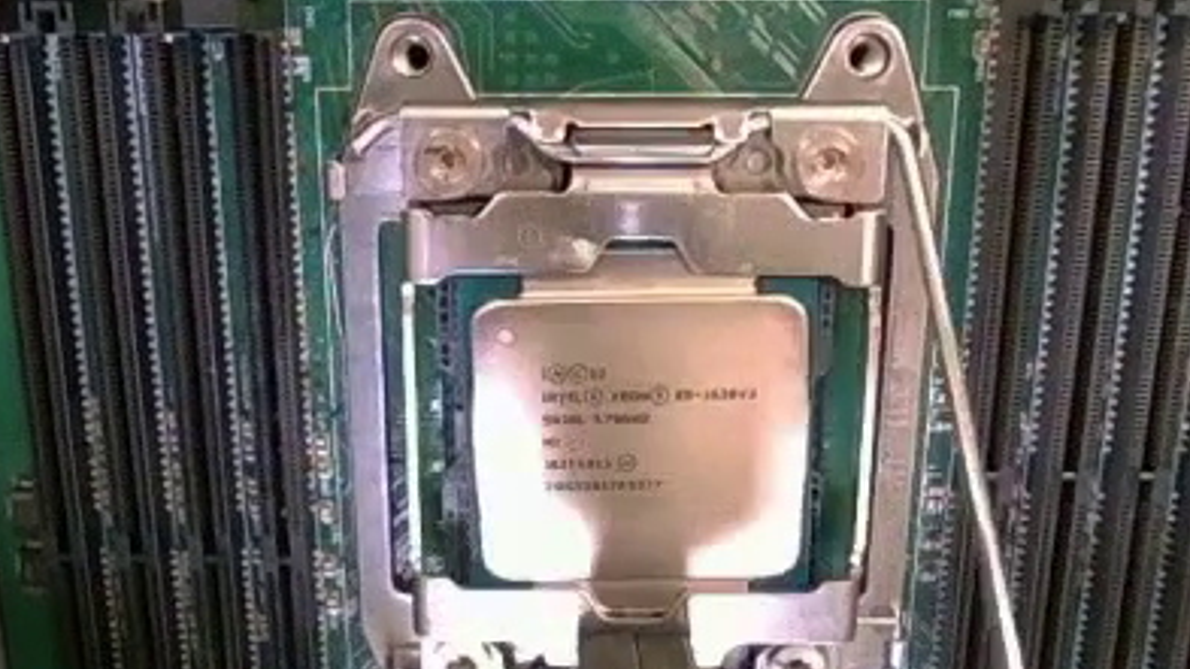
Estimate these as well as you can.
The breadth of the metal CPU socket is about 42 mm.
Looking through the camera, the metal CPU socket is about 152 mm away.
